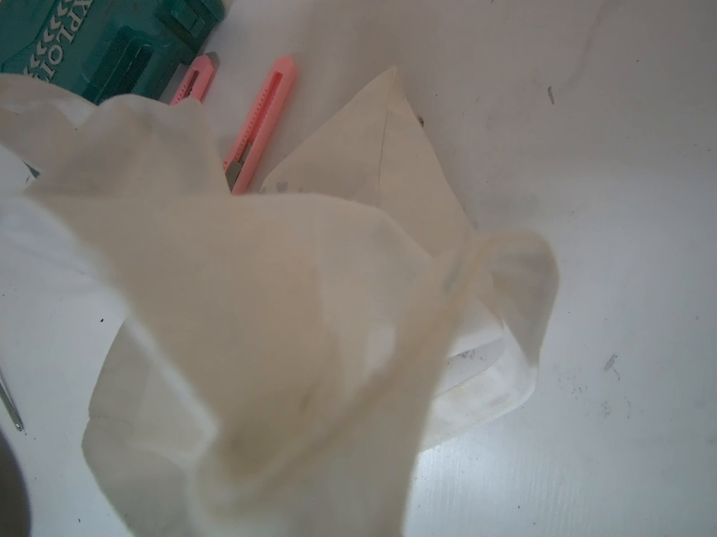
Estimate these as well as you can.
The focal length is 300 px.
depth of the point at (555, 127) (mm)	250
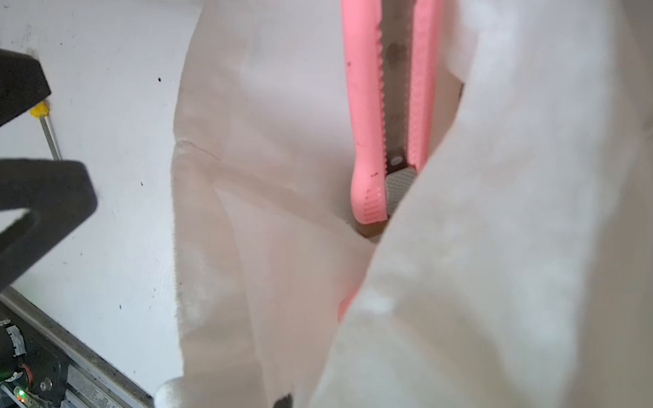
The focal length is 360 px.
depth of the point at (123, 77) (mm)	324
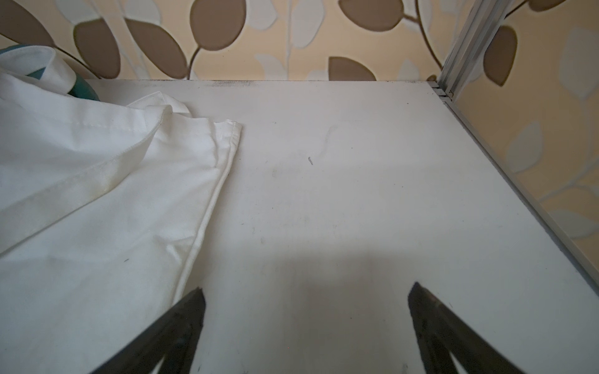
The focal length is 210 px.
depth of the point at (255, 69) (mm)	411
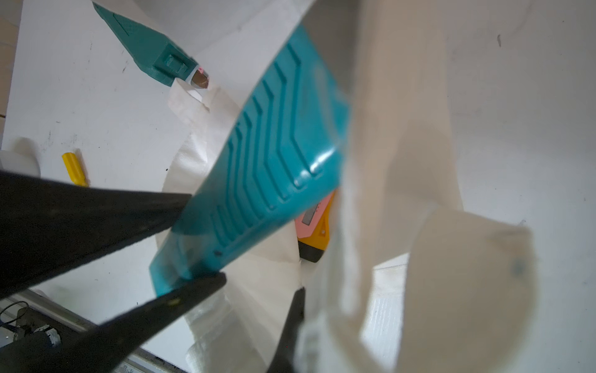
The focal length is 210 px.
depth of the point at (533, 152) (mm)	234
